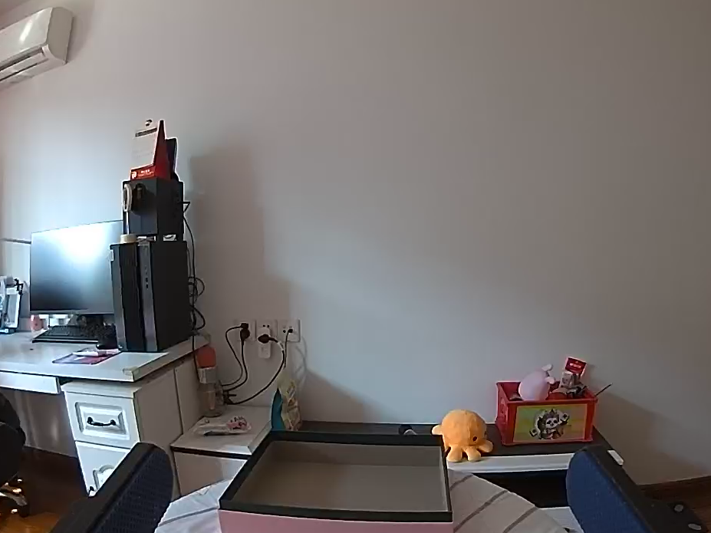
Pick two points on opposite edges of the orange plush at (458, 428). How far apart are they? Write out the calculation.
True span ~ 17.6 cm
Opposite edges: (449, 411), (476, 459)
Span in pixels = sqrt((476 - 449)**2 + (459 - 411)**2) = 55 px
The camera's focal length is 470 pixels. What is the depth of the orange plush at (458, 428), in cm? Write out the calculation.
Distance from the camera = focal length * true span / span in pixels = 470 * 17.6 / 55 = 150.4 cm
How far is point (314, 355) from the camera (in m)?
1.754
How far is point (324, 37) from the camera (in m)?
1.614
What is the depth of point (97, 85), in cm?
171.9
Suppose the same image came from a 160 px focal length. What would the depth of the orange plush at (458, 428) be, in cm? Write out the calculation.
Distance from the camera = focal length * true span / span in pixels = 160 * 17.6 / 55 = 51.2 cm
